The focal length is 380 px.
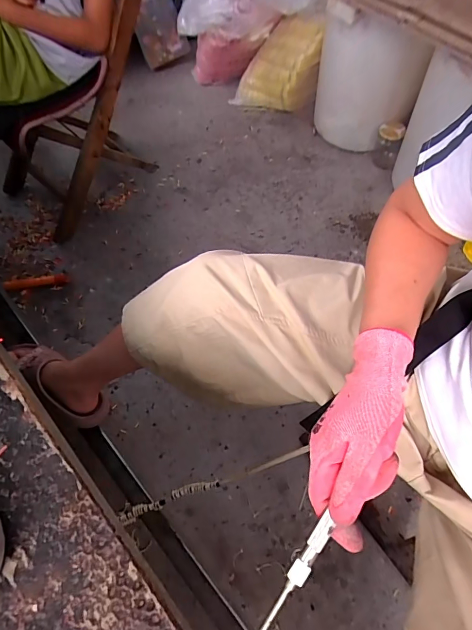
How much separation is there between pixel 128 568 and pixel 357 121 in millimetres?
1341

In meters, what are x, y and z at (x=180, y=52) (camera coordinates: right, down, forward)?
(-0.198, -0.941, 1.378)

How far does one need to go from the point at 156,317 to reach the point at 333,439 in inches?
13.49

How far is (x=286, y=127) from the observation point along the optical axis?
4.590 ft

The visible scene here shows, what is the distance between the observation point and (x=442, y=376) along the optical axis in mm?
402

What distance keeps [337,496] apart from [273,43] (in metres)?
1.42

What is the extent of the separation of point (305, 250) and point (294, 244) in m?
0.04

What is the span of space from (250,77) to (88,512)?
1430 mm

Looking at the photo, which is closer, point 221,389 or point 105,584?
point 105,584

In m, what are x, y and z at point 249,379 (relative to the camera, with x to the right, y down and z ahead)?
(0.022, 0.103, 0.615)

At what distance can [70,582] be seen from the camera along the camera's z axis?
1.004 ft

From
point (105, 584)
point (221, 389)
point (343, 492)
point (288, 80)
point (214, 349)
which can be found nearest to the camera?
point (343, 492)

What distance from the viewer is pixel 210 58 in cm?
130.7

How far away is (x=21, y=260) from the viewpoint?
1125 millimetres

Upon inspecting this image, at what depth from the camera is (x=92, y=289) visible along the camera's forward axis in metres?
1.08

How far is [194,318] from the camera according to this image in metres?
0.54

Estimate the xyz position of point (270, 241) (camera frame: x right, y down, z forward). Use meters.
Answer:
(0.103, -0.219, 1.151)

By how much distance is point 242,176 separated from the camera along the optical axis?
1265 millimetres

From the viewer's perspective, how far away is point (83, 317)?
104.0 cm

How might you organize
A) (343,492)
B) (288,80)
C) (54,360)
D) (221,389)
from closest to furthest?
1. (343,492)
2. (221,389)
3. (54,360)
4. (288,80)

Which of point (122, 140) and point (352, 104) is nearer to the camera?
point (352, 104)

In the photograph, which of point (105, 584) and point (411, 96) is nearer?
point (105, 584)

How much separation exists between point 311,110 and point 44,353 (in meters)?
1.25
